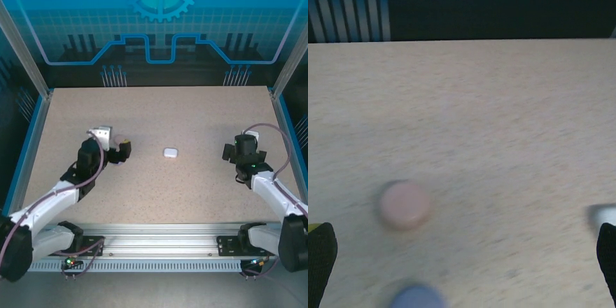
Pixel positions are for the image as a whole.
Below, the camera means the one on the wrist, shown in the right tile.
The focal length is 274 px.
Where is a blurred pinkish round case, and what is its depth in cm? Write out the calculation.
Location: (404, 205)
Edge pixels: (388, 224), (420, 188)
Size in pixels = sqrt((420 - 388)^2 + (224 - 188)^2) = 48 px
Physical size ≈ 4.6 cm
Distance = focal length * physical size / size in pixels = 274 * 4.6 / 48 = 26.3 cm
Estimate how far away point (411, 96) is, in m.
0.40
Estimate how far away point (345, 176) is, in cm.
29.9
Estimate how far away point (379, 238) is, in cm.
26.0
